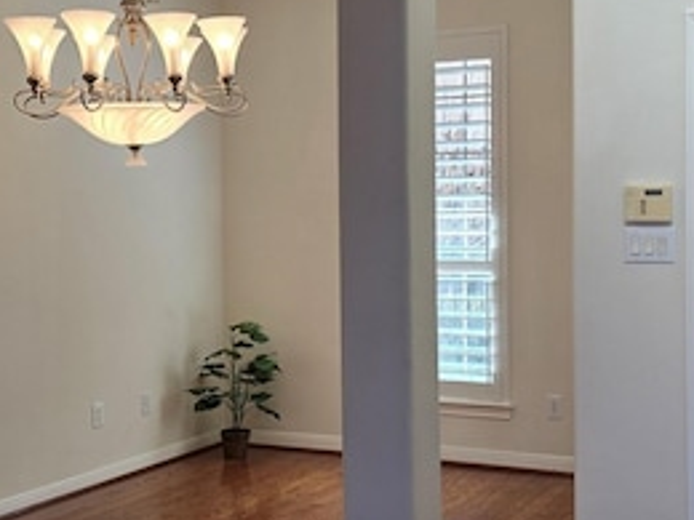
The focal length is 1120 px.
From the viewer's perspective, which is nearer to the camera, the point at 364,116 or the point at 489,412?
the point at 364,116

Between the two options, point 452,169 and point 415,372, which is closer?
point 415,372

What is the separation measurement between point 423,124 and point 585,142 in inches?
60.6

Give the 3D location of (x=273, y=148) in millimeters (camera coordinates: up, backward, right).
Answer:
(667, -6665, -432)

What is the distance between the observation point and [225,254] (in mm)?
6816

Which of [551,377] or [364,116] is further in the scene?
[551,377]

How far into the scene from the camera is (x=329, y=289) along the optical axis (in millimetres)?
6499

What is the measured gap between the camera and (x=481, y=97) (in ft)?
19.8

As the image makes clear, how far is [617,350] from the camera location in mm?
3753

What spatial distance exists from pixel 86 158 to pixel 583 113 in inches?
112

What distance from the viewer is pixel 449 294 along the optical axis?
617 centimetres

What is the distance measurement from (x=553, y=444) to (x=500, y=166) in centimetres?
151

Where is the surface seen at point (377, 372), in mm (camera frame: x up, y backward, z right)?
(-234, -2337, 66)

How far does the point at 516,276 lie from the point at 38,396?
252 centimetres

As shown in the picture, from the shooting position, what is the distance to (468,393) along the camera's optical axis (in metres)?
6.13

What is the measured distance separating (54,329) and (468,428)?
89.1 inches

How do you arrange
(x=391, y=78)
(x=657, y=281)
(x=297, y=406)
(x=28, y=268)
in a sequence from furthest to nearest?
(x=297, y=406)
(x=28, y=268)
(x=657, y=281)
(x=391, y=78)

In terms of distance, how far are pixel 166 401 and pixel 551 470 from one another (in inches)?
85.1

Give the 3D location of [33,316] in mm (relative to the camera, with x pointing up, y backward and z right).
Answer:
(-266, -5367, -1487)

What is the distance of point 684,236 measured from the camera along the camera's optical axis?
3.62 m

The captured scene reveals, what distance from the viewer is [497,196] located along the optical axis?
237 inches

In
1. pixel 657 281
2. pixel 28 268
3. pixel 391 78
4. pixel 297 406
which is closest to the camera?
pixel 391 78

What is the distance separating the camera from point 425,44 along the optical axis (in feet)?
7.88
